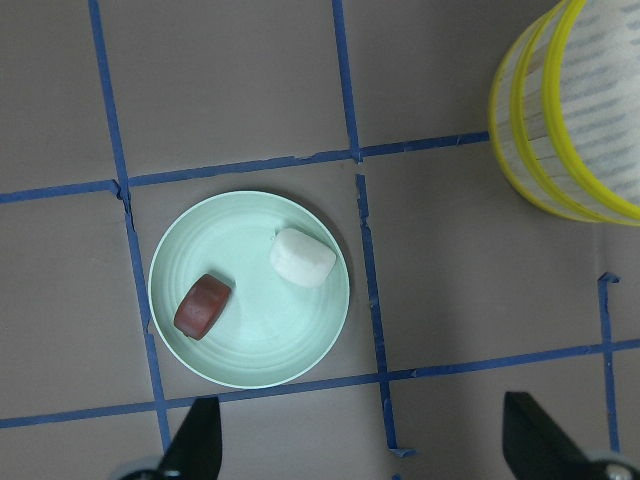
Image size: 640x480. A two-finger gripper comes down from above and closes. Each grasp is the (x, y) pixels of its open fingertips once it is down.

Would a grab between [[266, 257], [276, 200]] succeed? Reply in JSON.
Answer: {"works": false, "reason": "too_narrow"}

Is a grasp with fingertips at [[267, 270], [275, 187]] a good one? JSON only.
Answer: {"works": true}

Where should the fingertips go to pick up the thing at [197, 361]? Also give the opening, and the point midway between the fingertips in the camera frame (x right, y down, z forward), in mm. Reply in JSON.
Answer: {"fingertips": [[269, 276], [354, 267]], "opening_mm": 88, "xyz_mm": [-11, 31, 477]}

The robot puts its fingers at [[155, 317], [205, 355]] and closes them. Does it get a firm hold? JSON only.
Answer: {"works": false, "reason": "slips"}

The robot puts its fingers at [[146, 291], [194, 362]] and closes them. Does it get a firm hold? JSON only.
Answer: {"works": false, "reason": "slips"}

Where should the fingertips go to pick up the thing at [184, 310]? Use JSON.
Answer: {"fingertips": [[181, 288], [229, 320]]}

